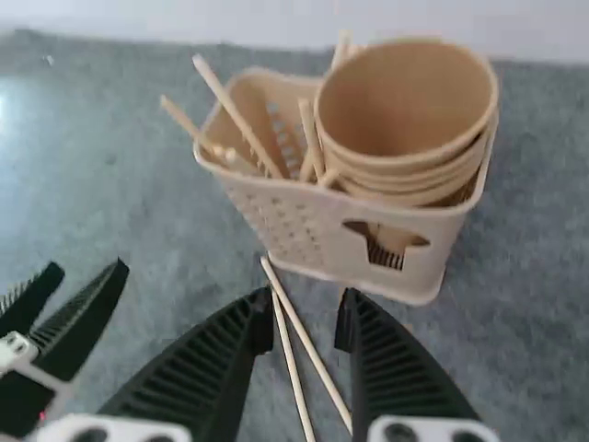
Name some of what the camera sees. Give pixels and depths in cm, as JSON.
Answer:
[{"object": "basket", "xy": [313, 221], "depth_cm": 24.1}]

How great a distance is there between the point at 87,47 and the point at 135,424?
2.255 ft

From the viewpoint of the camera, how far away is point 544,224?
329 mm

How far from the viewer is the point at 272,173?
0.28 m

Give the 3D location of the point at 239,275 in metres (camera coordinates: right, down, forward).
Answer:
(-0.055, 0.046, 0.357)

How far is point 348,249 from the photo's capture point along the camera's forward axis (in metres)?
0.27

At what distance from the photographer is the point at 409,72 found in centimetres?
21.1

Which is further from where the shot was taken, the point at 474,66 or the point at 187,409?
the point at 474,66

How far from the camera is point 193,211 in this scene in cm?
40.6

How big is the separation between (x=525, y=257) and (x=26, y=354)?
0.33m

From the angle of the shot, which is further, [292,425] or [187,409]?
[292,425]

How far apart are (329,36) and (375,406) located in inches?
19.04

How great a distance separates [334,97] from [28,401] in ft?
0.71

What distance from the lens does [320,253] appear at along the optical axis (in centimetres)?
29.2

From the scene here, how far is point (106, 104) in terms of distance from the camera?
0.55 meters

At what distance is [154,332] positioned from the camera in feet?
1.14

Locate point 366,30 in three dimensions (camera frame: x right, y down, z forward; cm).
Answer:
(7.1, -21.4, 46.7)

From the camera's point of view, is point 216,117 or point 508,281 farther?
point 508,281
